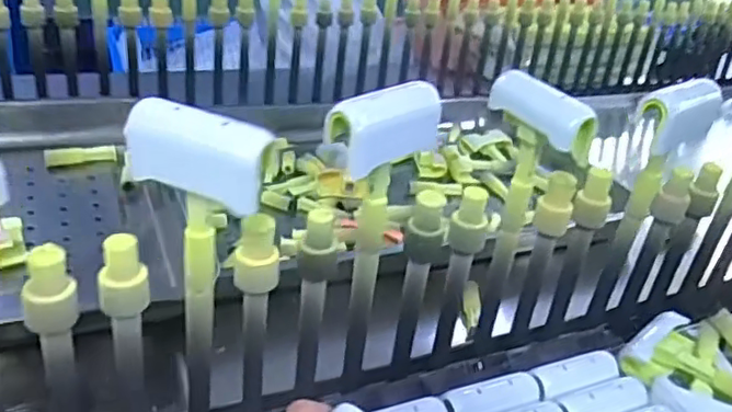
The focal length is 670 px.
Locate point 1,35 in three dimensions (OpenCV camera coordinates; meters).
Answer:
(-0.440, -0.206, 0.807)

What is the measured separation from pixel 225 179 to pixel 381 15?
0.73m

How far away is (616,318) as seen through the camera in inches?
23.53

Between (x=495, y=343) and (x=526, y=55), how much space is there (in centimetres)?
75.2

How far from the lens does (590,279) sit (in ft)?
1.85

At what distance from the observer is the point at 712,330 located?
583 millimetres

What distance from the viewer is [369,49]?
1025mm

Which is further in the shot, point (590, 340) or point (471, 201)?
point (590, 340)

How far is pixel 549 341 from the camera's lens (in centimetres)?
57.6

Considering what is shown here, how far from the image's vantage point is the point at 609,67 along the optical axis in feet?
4.11

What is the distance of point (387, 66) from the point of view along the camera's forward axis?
1.06m

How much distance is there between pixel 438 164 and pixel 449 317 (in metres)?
0.43

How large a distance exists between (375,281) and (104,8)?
609 millimetres

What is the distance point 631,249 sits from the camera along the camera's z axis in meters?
0.55

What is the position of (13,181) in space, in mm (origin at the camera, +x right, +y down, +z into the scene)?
(-355, -25, 674)

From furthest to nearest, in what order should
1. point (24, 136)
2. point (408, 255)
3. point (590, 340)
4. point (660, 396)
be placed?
point (24, 136) > point (590, 340) > point (660, 396) > point (408, 255)

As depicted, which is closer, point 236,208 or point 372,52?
point 236,208

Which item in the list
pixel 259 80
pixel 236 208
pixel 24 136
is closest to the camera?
pixel 236 208

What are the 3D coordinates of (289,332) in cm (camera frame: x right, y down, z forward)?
(-5.1, 8.5, 44.9)

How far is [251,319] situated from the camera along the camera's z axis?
0.42m

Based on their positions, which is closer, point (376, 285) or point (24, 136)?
point (376, 285)

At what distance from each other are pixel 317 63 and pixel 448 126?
22.2cm

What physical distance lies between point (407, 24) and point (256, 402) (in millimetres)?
727
